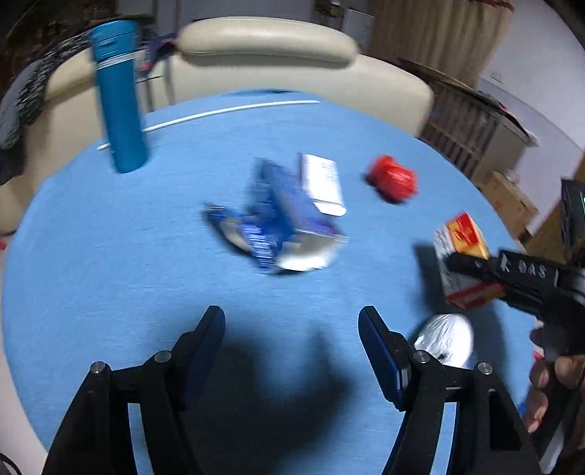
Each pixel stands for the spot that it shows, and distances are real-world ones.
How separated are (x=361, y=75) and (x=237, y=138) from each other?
0.52m

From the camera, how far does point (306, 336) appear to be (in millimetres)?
165

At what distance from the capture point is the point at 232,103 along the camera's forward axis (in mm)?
503

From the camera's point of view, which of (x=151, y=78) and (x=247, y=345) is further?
(x=151, y=78)

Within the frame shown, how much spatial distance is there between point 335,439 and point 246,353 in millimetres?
89

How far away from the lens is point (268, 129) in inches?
16.18

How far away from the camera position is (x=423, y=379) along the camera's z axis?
0.06m

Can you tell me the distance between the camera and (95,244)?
0.19 metres

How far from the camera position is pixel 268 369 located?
0.473 feet

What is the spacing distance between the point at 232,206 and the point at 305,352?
166 mm

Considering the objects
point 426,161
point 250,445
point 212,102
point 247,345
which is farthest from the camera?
point 212,102

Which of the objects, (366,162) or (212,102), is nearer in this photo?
(366,162)

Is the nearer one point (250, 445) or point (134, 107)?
point (250, 445)

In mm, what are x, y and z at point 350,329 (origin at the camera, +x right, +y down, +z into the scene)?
(46, 72, 173)

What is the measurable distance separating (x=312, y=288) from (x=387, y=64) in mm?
861

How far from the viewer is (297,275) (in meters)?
0.20

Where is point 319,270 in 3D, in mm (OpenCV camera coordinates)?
(24, 29, 208)

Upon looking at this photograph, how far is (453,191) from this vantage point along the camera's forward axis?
374mm

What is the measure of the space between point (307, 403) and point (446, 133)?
7.406 feet

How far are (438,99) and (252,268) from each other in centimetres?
234.3

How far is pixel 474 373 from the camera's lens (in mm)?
59

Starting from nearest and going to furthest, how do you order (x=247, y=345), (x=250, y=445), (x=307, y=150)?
(x=250, y=445), (x=247, y=345), (x=307, y=150)

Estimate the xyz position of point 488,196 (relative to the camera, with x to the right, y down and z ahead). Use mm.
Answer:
(1643, -366, 1467)
